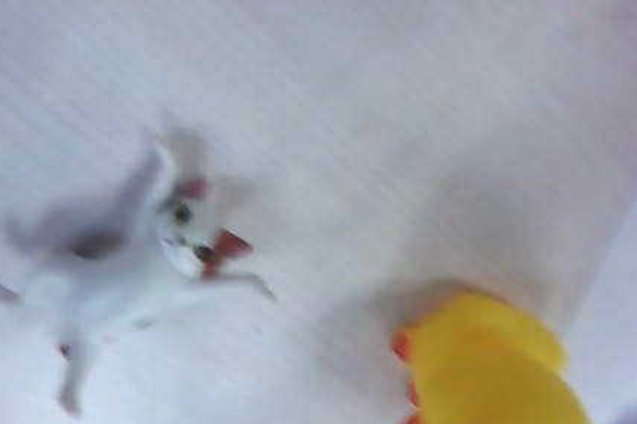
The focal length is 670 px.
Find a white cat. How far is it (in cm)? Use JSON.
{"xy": [163, 267], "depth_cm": 17.0}
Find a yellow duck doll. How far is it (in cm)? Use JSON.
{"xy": [499, 423], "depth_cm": 14.4}
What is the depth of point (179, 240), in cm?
16.7
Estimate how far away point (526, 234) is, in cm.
17.5
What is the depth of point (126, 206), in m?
0.16
